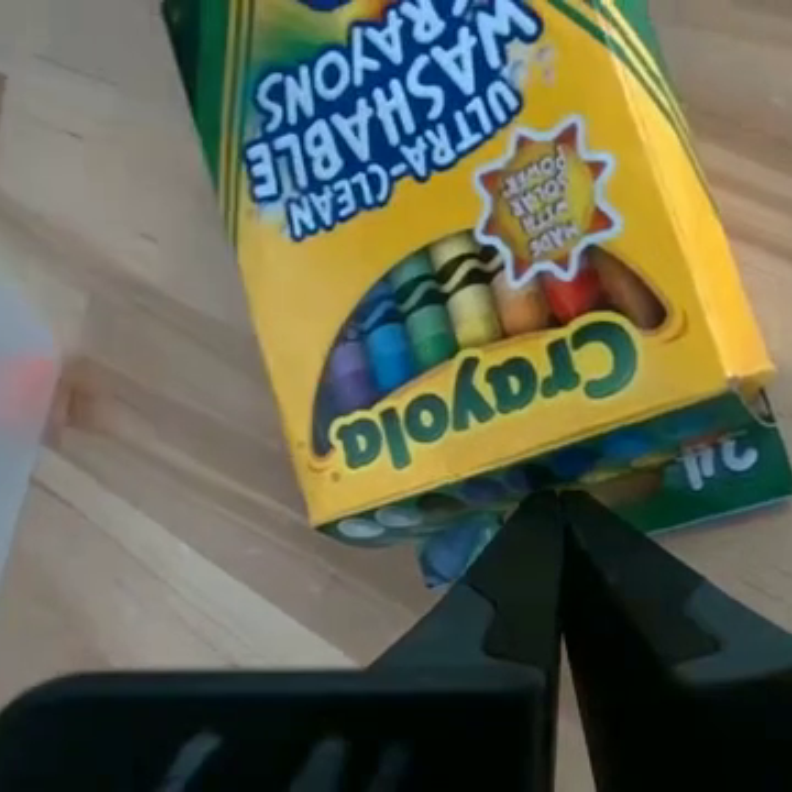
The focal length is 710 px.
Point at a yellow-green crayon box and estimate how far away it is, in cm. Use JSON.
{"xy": [496, 289], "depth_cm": 9.7}
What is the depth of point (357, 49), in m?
0.104
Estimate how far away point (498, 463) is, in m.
0.097
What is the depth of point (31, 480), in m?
0.188
